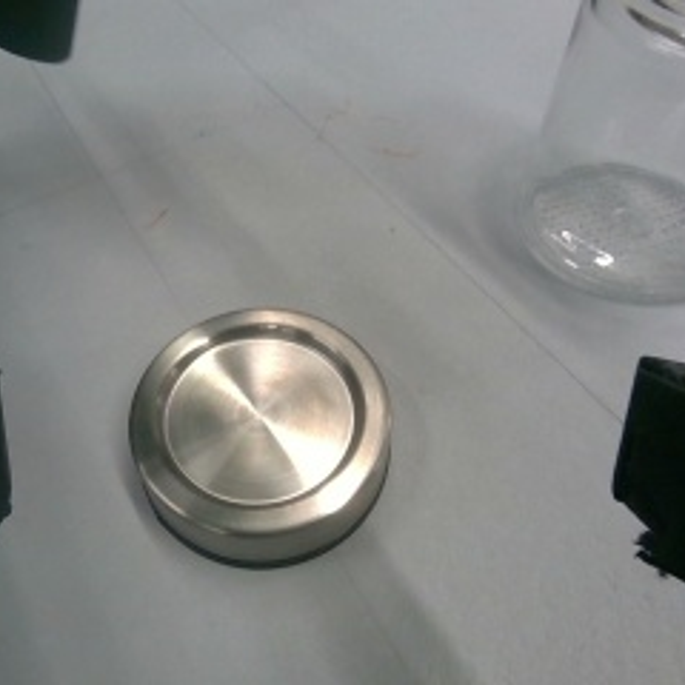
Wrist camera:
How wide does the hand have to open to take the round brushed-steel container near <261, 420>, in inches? 2.7
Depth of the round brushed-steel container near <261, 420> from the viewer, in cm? 16.9
